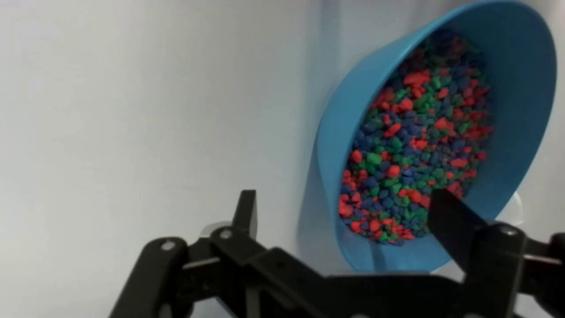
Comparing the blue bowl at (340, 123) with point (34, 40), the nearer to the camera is point (34, 40).
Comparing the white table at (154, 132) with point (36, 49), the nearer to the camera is point (36, 49).
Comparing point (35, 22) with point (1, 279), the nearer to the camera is point (35, 22).
